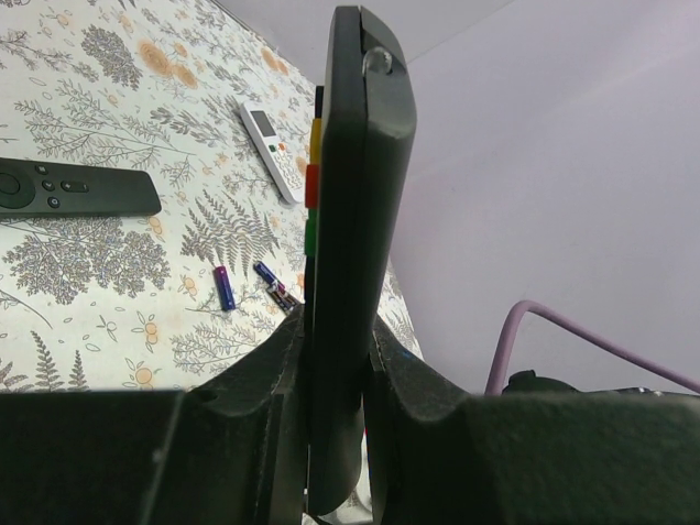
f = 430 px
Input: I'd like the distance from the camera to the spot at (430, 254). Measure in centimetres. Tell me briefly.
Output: The depth is 86.1 cm.
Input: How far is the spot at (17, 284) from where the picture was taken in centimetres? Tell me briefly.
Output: Roughly 25.2 cm from the viewpoint.
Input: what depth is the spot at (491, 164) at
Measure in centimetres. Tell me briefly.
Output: 82.3 cm.
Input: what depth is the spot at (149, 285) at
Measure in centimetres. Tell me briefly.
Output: Estimated at 33.3 cm.
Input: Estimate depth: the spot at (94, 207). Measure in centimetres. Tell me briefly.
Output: The depth is 30.3 cm.
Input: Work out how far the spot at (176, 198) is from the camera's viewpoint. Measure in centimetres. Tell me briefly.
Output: Somewhere near 39.7 cm.
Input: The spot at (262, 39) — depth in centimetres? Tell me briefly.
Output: Around 71.8 cm.
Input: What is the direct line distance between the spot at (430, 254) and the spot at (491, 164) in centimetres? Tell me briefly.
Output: It comes to 20.5 cm.
